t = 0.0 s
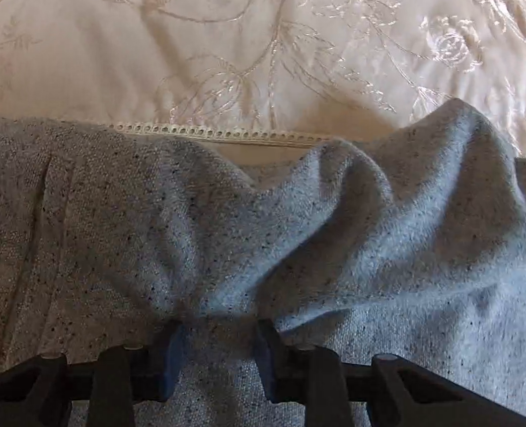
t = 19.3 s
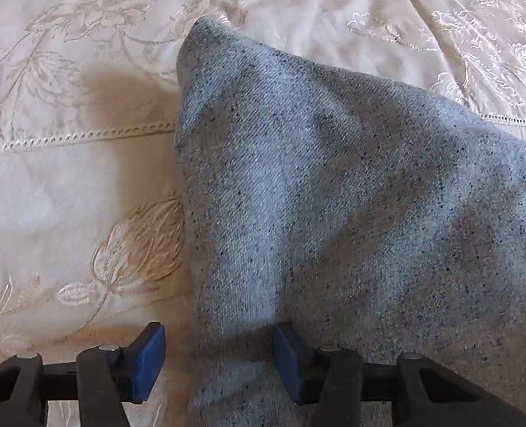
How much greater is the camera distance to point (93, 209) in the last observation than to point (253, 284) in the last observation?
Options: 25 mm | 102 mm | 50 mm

25 mm

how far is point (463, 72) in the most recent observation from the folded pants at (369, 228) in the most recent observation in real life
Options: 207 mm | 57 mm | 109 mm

207 mm

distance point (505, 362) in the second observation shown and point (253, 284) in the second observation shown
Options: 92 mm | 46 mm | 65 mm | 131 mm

131 mm

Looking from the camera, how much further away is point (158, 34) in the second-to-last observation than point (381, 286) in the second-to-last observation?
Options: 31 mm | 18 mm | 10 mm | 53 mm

53 mm

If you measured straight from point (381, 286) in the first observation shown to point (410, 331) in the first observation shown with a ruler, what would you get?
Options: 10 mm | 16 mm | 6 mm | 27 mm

27 mm

